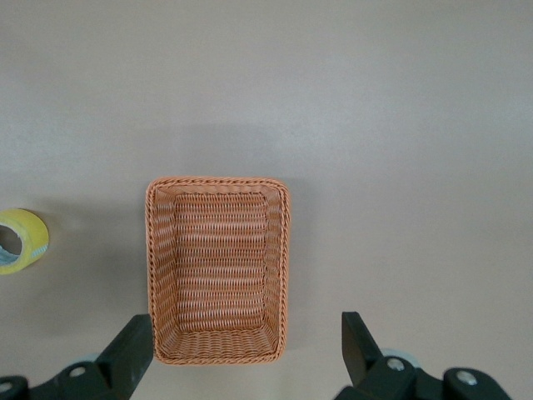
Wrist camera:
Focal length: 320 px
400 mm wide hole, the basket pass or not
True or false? True
